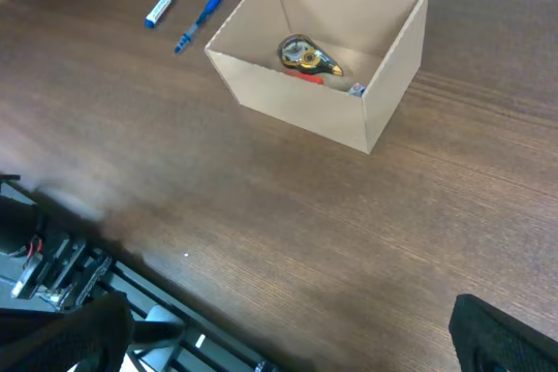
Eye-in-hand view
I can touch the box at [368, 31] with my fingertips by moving 8.8 cm right, 7.2 cm up and 36.9 cm forward.
